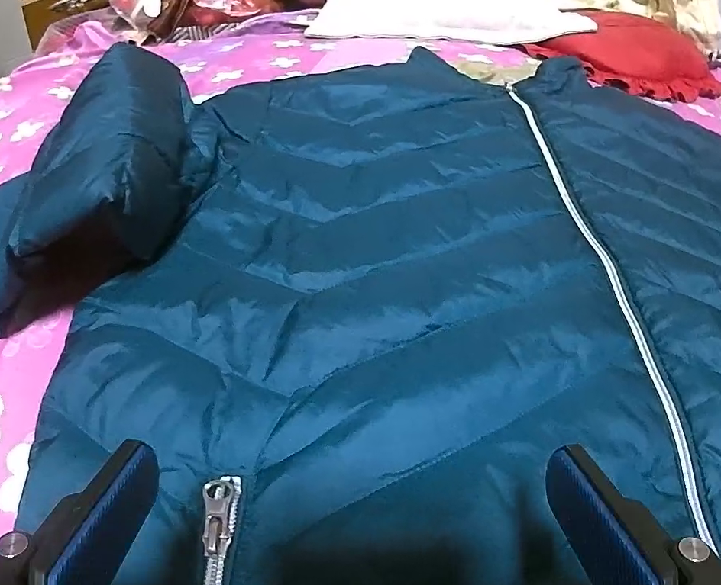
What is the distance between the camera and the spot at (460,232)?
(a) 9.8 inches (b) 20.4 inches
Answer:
a
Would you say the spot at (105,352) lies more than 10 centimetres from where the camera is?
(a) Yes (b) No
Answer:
a
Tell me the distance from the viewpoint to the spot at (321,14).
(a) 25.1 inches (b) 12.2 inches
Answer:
a
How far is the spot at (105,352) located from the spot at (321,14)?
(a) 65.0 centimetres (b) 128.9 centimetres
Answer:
a
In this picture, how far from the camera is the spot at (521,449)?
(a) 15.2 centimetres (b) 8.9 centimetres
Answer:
a
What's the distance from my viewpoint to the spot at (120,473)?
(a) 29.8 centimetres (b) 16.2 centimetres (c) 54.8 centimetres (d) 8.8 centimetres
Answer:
d
